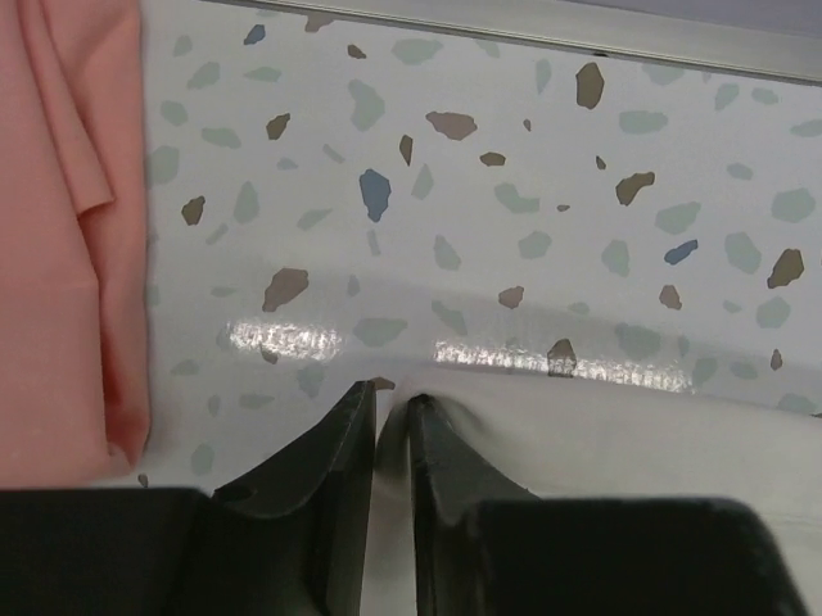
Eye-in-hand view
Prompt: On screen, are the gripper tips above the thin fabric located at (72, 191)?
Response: No.

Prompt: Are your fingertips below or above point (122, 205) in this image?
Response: Below.

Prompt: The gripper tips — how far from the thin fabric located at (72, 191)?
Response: 14.3 centimeters.

